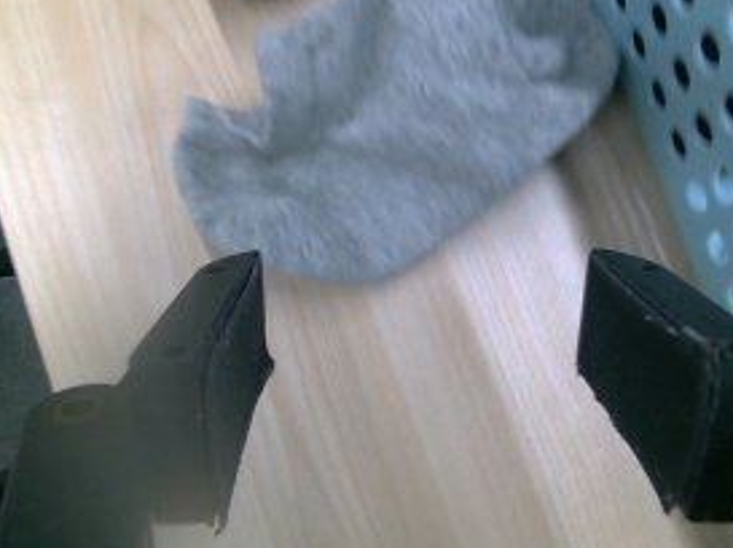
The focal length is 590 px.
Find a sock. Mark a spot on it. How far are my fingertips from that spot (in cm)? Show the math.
Where the fingertips would meet: at (418, 291), depth ≈ 11.2 cm
Sock: at (438, 76), depth ≈ 18.8 cm
Ahead = object depth - fingertip depth = 18.8 - 11.2 = 7.6 cm
Right of the fingertips ≈ 1.3 cm
Down from the fingertips ≈ -6.5 cm
Distance = √(ahead² + right² + down²) = √(7.6² + 1.3² + (-6.5)²) = 10.1 cm
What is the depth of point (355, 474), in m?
0.182
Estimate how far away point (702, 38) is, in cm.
13.1
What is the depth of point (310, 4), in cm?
19.3
